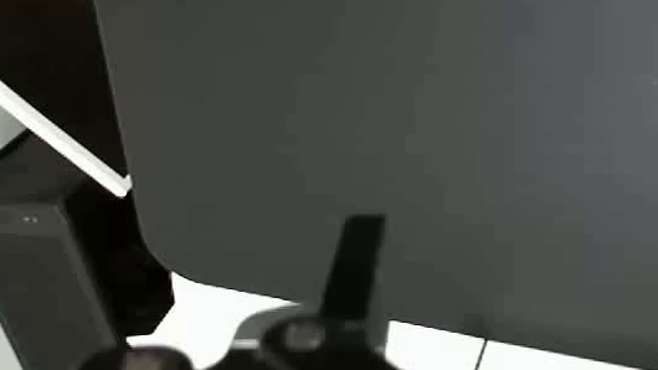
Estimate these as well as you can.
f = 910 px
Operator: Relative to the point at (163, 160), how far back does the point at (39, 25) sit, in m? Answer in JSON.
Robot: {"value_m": 0.50}
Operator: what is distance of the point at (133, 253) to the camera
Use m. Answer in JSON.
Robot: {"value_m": 1.49}
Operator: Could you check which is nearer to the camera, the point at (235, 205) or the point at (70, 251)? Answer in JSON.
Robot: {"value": "point at (235, 205)"}
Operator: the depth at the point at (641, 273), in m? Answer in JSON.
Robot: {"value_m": 0.70}
